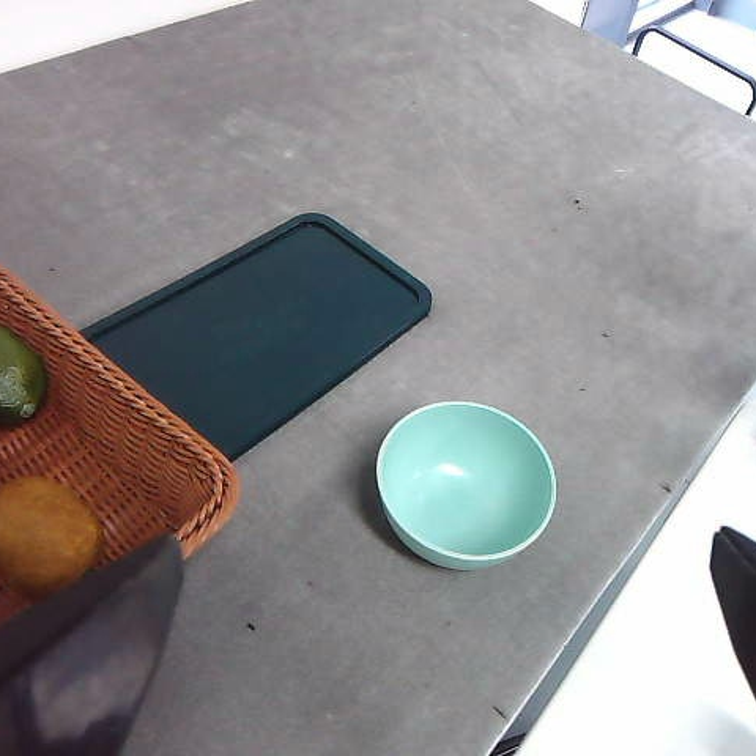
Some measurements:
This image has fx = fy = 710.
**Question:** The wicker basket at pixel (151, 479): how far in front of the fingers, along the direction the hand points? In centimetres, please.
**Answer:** Something like 30 centimetres.

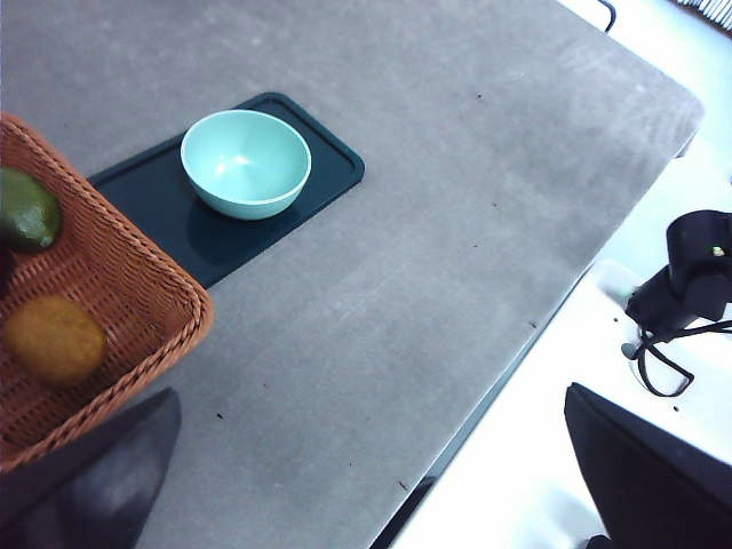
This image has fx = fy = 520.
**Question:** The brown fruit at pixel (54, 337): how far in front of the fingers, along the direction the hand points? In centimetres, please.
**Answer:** Something like 22 centimetres.

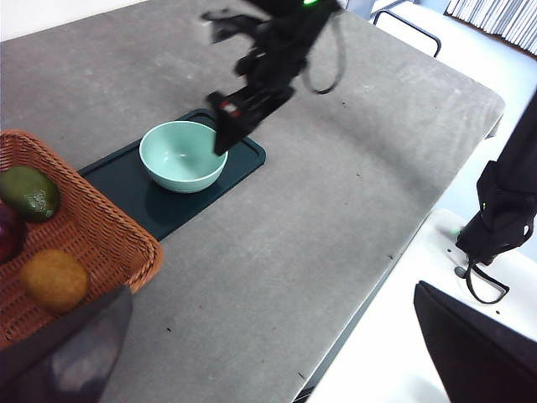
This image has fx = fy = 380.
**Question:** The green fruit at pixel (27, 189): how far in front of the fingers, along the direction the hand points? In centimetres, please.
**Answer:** Something like 32 centimetres.

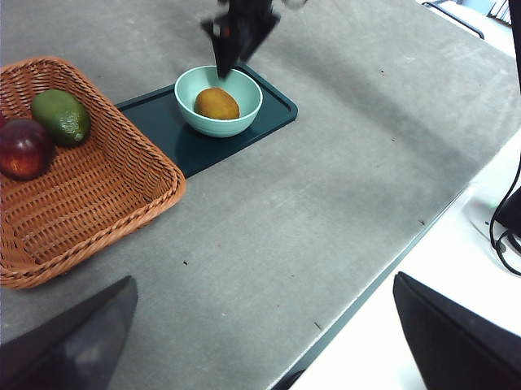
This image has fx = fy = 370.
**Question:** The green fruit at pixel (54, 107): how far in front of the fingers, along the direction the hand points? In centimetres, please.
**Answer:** Something like 34 centimetres.

